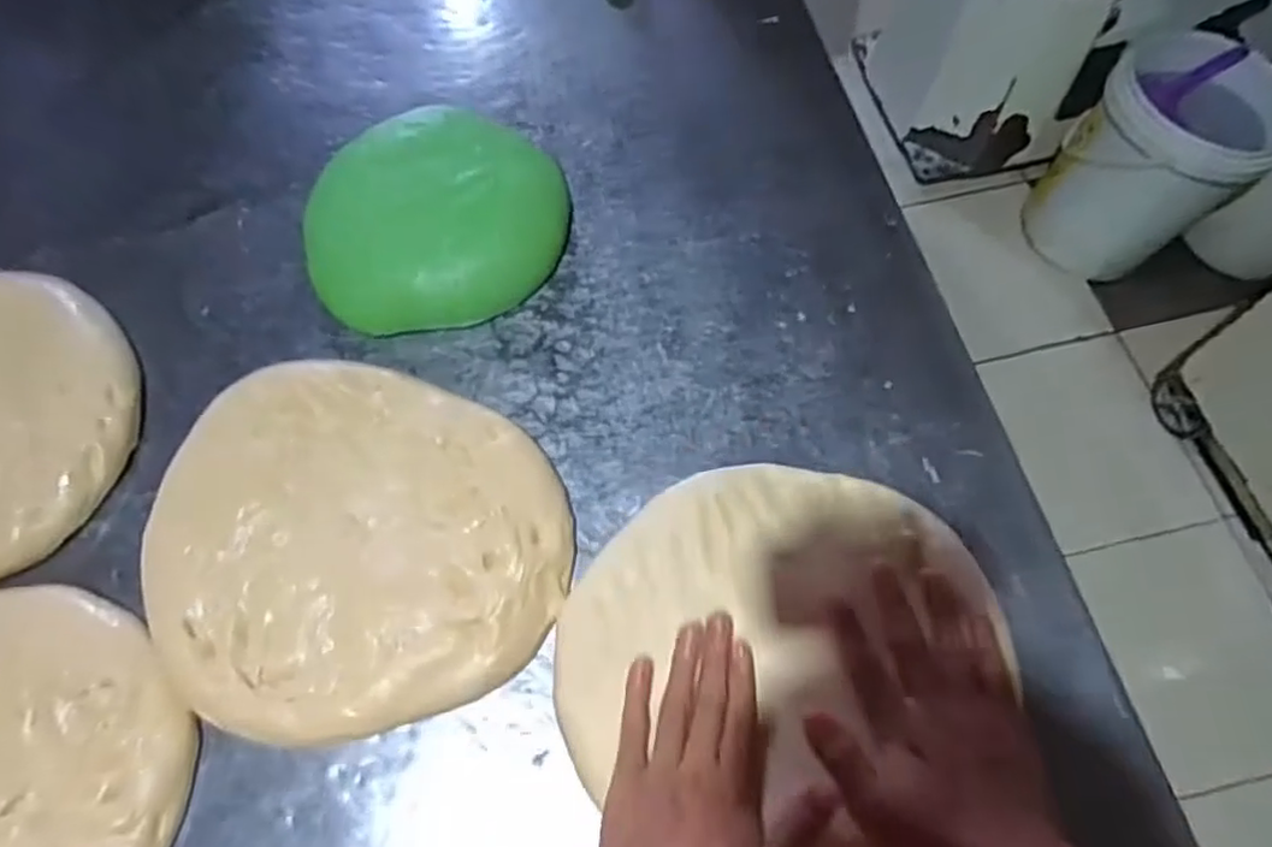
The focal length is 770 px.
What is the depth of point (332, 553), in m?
0.525
